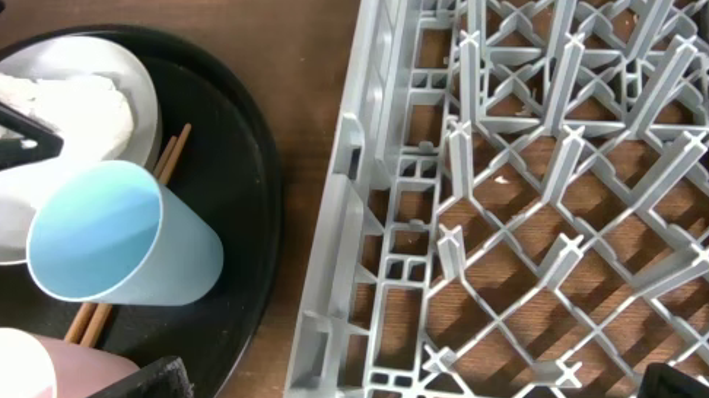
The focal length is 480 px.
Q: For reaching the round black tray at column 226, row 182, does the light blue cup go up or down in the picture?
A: up
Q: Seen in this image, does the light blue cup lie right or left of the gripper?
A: left
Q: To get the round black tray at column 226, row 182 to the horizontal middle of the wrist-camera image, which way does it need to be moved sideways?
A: right
